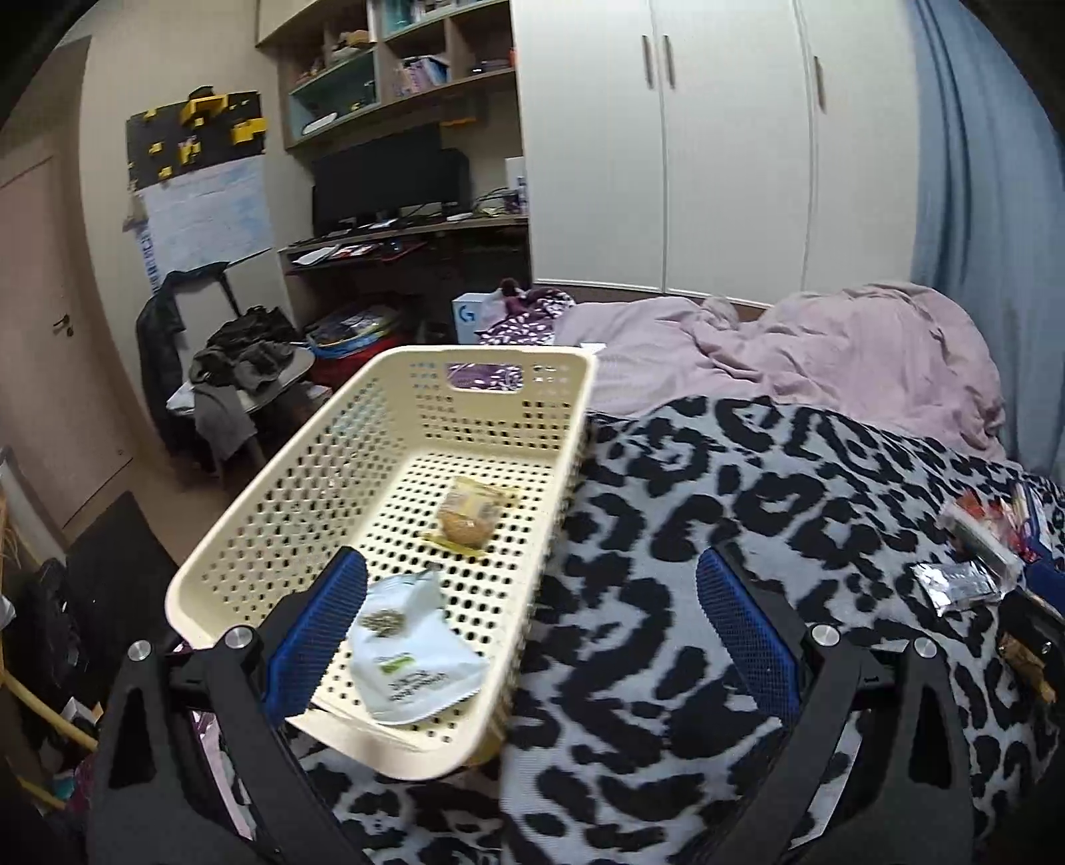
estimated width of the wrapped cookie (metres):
0.044
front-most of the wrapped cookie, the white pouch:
white pouch
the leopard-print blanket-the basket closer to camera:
leopard-print blanket
